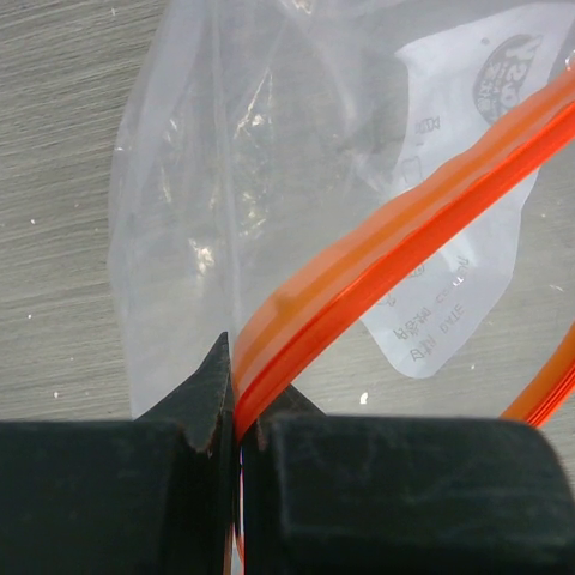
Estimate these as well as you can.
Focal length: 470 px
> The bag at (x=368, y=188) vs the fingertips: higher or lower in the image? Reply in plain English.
In the image, the bag at (x=368, y=188) appears higher than the fingertips.
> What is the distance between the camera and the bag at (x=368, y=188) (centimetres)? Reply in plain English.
32.4 cm, roughly.
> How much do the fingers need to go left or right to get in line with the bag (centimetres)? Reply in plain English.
Around 8.7 cm right.
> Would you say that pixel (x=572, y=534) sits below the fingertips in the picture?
Yes.
